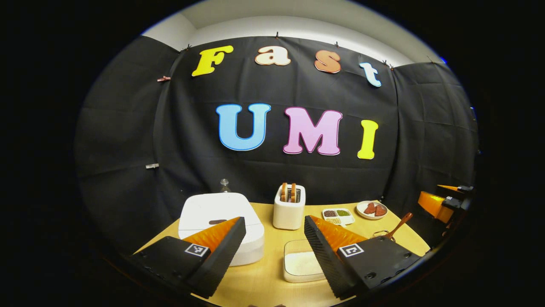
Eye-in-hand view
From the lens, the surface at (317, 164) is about 30.4 inches away.
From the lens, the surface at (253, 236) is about 10.9 inches away.
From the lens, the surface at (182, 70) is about 26.7 inches away.
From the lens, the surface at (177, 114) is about 28.5 inches away.
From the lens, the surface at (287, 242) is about 15.9 inches away.
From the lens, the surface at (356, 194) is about 30.7 inches away.
